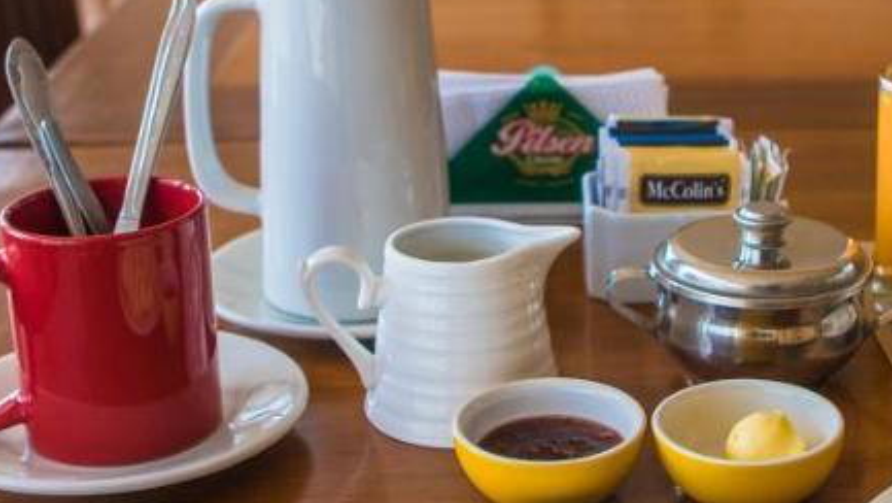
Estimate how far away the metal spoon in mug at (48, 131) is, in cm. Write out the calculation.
Opposite edges: (11, 40), (94, 236)
Physical size ≈ 10.0 cm
Size in the image = √((94 - 11)² + (236 - 40)²) = 213 px
Focal length ≈ 1810 px
Depth = focal length · physical size / size in the image = 1810 · 10.0 / 213 = 85.0 cm
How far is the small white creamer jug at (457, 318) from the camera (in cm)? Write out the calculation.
Opposite edges: (305, 261), (559, 259)
Physical size ≈ 12.5 cm
Size in the image = √((559 - 305)² + (261 - 259)²) = 254 px
Depth = focal length · physical size / size in the image = 1810 · 12.5 / 254 = 89.1 cm
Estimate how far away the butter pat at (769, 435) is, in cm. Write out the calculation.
Opposite edges: (723, 451), (805, 444)
Physical size ≈ 3.7 cm
Size in the image = √((805 - 723)² + (451 - 444)²) = 82 px
Depth = focal length · physical size / size in the image = 1810 · 3.7 / 82 = 81.7 cm
